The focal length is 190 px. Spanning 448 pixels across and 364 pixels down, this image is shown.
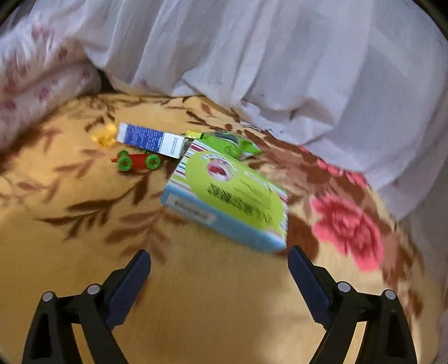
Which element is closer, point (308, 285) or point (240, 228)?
point (308, 285)

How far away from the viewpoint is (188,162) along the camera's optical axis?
0.615ft

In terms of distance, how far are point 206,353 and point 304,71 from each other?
0.511 m

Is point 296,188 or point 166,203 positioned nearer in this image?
point 166,203

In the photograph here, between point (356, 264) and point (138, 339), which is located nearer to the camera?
point (138, 339)

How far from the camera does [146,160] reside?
0.232 metres

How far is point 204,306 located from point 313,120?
46.5cm

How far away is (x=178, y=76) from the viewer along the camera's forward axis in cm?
44.9

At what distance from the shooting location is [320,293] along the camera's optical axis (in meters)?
0.065

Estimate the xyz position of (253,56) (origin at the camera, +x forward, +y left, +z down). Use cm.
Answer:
(34.6, -6.8, -28.5)

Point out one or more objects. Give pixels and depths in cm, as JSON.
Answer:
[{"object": "green packet", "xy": [229, 143], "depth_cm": 27.3}, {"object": "blue-and-white carton", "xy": [153, 141], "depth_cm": 24.1}, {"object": "yellow wrapper", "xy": [104, 137], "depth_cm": 24.3}, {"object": "red toy", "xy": [135, 161], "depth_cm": 22.4}, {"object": "green box", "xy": [226, 199], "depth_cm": 18.3}]

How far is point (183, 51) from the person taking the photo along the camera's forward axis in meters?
0.382

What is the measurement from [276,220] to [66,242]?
227 mm

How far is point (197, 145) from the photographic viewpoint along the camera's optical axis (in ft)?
0.688

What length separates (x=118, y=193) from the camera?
20.6cm

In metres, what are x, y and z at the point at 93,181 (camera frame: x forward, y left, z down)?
(0.206, 0.174, -0.005)

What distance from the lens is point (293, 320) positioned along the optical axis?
0.436 feet

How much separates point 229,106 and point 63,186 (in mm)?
401
